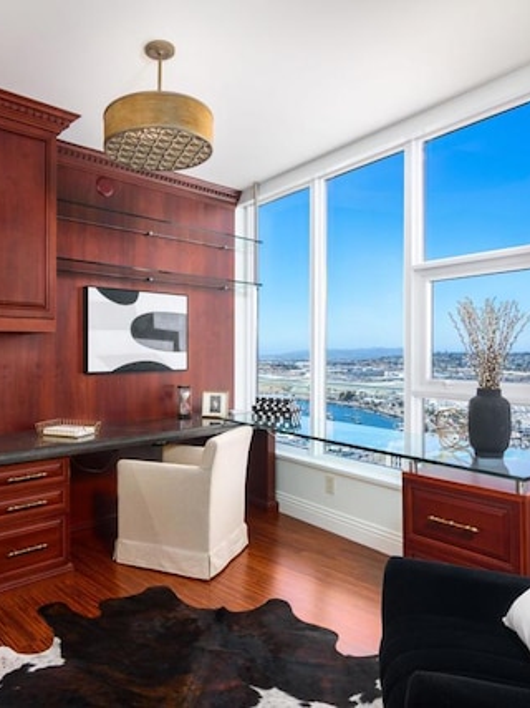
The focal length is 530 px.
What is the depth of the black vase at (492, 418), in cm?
237.9
